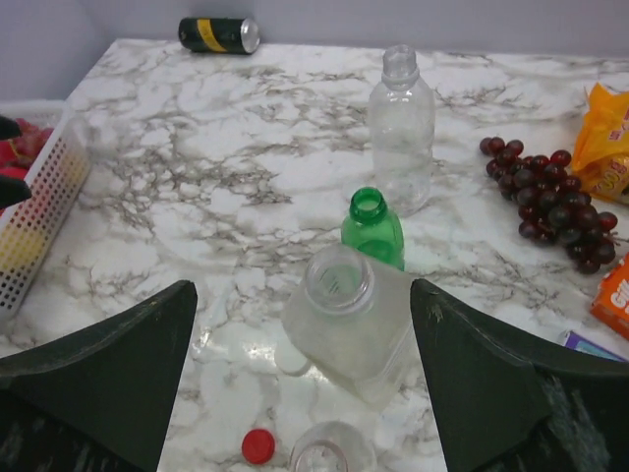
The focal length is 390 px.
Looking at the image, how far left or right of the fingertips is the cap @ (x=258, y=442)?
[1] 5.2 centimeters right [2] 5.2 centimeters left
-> 2
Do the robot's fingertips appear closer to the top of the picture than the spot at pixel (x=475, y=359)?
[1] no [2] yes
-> 2
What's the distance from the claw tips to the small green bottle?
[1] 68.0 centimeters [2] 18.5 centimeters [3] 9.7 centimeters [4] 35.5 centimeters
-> 2
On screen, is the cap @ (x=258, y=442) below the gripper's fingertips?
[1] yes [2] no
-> 1
